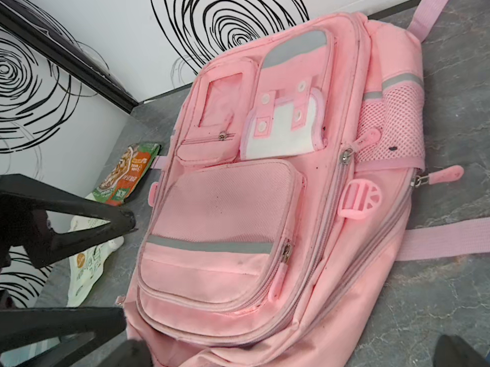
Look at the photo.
Versus the zipper slider at <447, 175>, is the pink strap buckle at <363, 194> further right or further left in the image?
=> Left.
With a forward move of 100 mm, do the fingertips end up short of where they'd be level with the zipper slider at <447, 175>? True or false?
=> True.
